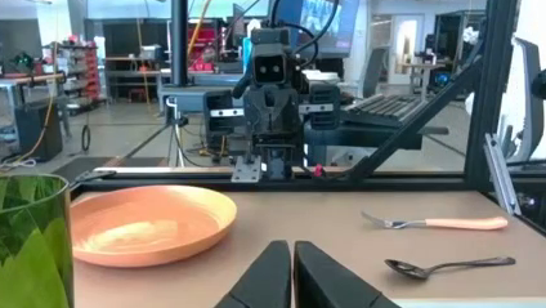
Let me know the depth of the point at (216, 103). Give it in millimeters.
608
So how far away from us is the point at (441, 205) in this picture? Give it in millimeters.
719
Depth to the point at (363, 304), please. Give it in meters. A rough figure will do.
0.07
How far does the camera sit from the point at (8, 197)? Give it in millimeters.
265
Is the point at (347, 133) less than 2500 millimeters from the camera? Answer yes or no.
Yes
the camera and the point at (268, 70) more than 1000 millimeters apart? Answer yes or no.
No
